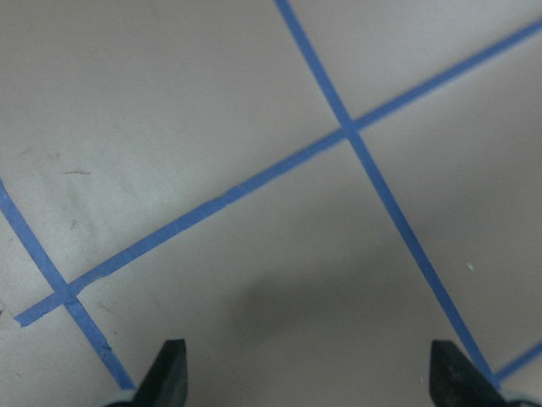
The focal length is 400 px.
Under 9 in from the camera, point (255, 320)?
no
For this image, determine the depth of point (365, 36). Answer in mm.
313 mm
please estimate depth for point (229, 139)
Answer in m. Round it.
0.30 m
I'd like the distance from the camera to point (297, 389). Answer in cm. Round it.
31 cm
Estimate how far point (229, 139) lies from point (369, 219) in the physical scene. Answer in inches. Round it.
5 in
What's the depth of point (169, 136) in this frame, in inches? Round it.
12 in
